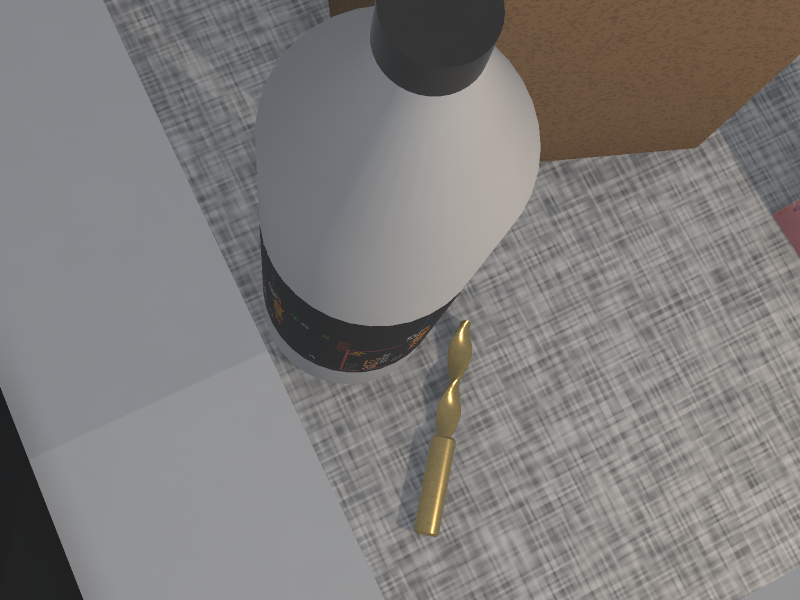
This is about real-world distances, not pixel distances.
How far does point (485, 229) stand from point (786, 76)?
1.243ft

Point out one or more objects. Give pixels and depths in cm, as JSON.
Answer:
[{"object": "bottle", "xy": [386, 178], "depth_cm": 26.8}]

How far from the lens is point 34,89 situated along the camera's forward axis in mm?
1320

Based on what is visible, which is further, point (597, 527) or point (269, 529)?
point (269, 529)

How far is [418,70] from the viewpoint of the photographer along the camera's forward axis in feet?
0.755

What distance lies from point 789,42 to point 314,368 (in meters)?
0.267

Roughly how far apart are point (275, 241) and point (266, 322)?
0.193 m

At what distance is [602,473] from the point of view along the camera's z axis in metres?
0.527

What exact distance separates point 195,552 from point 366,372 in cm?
81.2

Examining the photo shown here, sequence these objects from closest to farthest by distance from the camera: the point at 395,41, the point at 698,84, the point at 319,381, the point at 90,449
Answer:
the point at 395,41 < the point at 698,84 < the point at 319,381 < the point at 90,449

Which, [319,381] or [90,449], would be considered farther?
[90,449]

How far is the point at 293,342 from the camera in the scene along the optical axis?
0.463 meters

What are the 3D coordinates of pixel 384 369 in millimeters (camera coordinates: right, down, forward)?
(-8, 34, 496)

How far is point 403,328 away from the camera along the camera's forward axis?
384 millimetres

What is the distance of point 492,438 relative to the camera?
20.65 inches

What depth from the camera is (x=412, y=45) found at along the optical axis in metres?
0.227

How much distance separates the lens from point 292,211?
292mm

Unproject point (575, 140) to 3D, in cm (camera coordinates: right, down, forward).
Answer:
(9.4, -8.5, 53.5)
